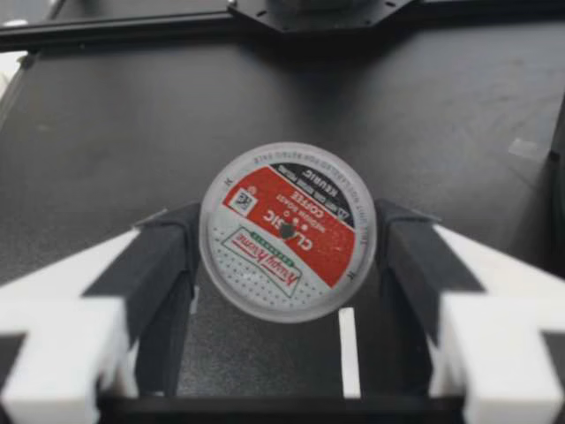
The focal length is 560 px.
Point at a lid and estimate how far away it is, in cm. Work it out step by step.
Position in the image: (289, 225)
Endpoints: (288, 142), (288, 321)
Size in pixels = 321 − 142 = 179 px
Actual size ≈ 3.9 cm
Depth = focal length × actual size / size in pixels = 560 × 3.9 / 179 = 12.2 cm
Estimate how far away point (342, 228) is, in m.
0.120
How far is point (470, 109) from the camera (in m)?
0.473
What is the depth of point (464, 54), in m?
0.526
